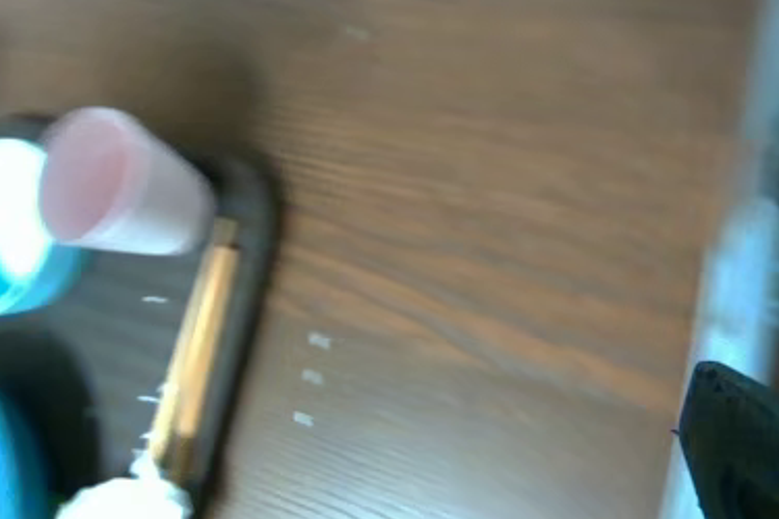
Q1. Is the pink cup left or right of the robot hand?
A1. left

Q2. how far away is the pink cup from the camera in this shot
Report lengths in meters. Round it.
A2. 0.36

